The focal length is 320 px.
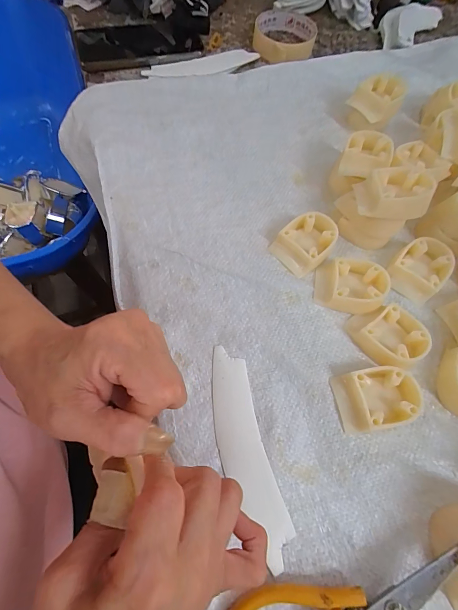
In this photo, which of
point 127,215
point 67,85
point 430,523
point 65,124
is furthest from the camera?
point 67,85

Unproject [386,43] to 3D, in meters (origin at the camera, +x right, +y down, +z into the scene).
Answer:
(0.226, -0.378, 0.470)

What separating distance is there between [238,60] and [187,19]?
0.096 m

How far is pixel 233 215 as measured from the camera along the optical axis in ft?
1.088

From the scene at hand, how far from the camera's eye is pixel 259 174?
0.355m

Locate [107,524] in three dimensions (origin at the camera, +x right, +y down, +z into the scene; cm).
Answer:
(-5.9, 10.7, 15.1)

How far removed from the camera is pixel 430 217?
0.331 meters

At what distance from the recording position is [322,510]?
0.233 metres

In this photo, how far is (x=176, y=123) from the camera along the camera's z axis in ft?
1.206

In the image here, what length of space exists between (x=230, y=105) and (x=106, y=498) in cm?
42.5

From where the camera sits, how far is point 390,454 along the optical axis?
0.250 metres

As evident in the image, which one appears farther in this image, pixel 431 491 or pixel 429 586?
pixel 431 491

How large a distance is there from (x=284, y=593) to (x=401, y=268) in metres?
0.273

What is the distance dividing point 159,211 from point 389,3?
0.521 m

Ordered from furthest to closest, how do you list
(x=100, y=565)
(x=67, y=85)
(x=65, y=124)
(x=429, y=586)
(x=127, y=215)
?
(x=67, y=85), (x=65, y=124), (x=127, y=215), (x=429, y=586), (x=100, y=565)

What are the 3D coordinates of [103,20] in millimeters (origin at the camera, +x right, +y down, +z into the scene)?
(-181, -409, 448)

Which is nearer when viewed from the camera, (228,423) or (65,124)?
(228,423)

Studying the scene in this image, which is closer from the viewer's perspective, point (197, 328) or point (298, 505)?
point (298, 505)

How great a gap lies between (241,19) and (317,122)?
238 millimetres

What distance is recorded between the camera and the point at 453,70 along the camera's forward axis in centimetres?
45.1

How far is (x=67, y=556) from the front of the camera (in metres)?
0.138

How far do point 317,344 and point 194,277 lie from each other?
0.126 m

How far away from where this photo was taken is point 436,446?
0.257 metres
